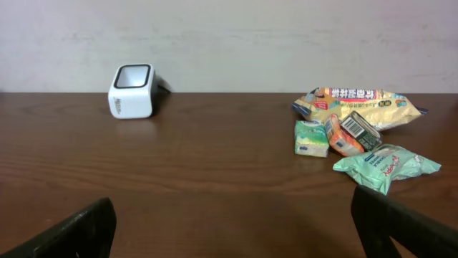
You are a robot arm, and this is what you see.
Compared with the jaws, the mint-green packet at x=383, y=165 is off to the right.
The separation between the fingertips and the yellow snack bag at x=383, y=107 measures 42.3 cm.
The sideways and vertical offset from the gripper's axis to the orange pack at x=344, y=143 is 18.5 cm right and 10.4 cm down.
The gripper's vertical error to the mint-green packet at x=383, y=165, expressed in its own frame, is 10.5 cm down.
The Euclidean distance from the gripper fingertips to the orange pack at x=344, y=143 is 33.0 cm.
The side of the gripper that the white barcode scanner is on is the left.
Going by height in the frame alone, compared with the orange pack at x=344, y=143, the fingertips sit lower.
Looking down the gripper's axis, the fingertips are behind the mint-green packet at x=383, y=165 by 19.4 cm.
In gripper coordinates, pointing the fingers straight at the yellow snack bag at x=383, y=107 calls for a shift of 27.5 cm right and 6.5 cm down.
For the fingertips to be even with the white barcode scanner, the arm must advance 38.9 cm.
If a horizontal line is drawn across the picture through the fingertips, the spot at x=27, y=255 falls below it.
